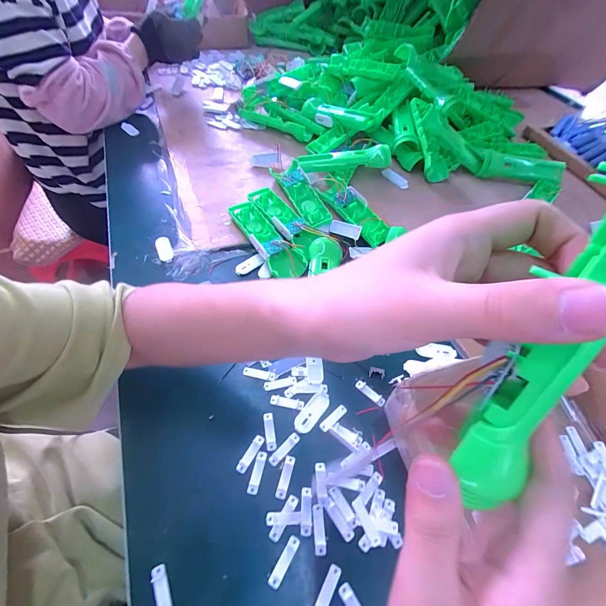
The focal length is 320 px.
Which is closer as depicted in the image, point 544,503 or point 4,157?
point 544,503

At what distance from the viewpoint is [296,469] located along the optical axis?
317mm

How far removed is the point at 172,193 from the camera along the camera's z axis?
21.84 inches

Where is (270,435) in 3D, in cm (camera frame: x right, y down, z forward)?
(-3.4, 13.8, 33.2)

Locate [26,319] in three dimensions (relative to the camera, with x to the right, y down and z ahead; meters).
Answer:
(-0.191, 0.012, 0.220)

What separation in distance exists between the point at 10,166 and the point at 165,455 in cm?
121.0

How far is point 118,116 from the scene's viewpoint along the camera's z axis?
2.195 ft

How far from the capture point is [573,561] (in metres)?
0.278

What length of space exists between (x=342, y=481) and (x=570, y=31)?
1.277 m

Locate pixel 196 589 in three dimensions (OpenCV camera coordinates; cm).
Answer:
(-8.7, 23.5, 26.2)

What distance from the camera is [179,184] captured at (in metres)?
0.569

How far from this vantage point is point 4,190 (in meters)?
1.047

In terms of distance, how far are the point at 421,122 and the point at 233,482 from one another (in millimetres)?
673

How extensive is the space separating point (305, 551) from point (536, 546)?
225mm

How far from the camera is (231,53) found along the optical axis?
949mm

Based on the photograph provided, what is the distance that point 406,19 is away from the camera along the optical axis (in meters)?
1.010

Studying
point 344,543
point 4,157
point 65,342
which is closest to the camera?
point 65,342

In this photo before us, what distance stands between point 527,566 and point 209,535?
0.859 feet

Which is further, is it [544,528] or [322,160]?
[322,160]

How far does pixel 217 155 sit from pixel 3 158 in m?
0.872

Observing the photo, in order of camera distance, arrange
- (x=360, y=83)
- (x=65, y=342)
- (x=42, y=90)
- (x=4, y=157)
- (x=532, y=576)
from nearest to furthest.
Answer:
(x=532, y=576) < (x=65, y=342) < (x=42, y=90) < (x=360, y=83) < (x=4, y=157)

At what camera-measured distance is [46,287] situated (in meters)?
0.255

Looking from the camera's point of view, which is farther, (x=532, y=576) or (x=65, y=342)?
(x=65, y=342)
